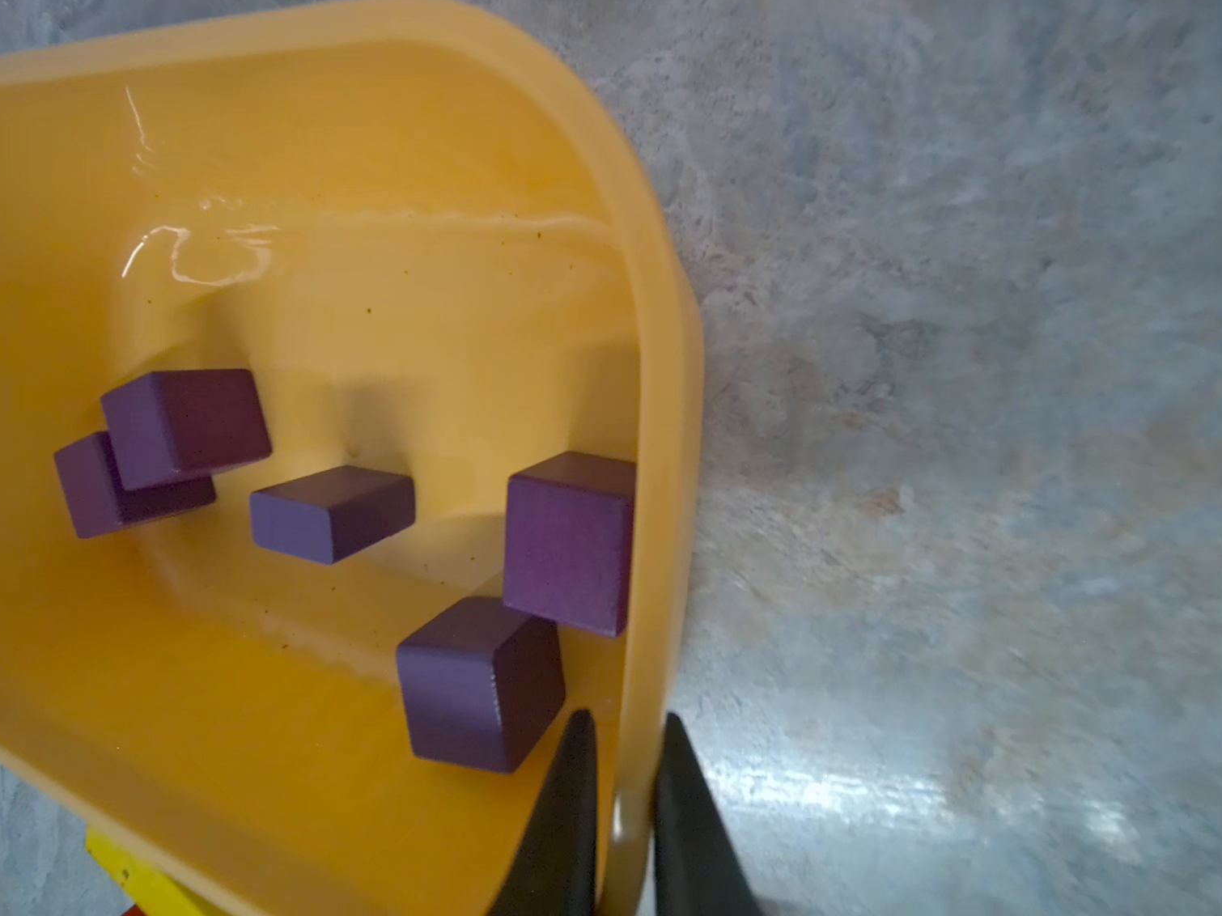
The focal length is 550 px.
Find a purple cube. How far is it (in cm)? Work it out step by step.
Position in the image: (481, 675)
Edge pixels: (403, 699), (562, 673)
Size in pixels = √((562 - 403)² + (699 - 673)²) = 161 px
True size ≈ 3.8 cm
Distance = focal length × true size / size in pixels = 550 × 3.8 / 161 = 13.0 cm
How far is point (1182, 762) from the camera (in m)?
0.099
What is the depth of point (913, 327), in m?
0.106
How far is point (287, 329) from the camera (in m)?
0.166
